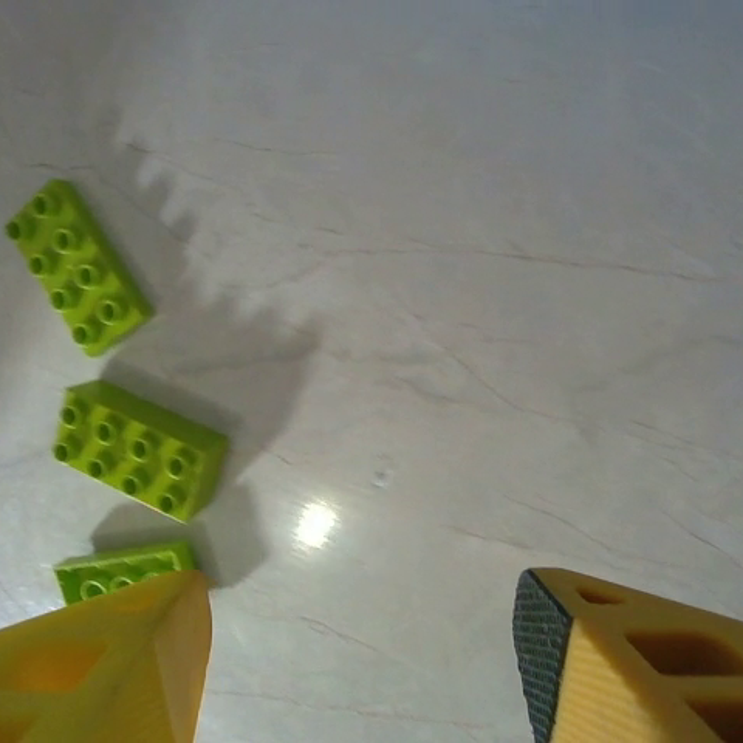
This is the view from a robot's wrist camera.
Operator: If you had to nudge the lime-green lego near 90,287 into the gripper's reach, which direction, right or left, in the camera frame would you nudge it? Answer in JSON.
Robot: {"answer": "right"}
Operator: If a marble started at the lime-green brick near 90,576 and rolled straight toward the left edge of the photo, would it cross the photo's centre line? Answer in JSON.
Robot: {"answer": "no"}
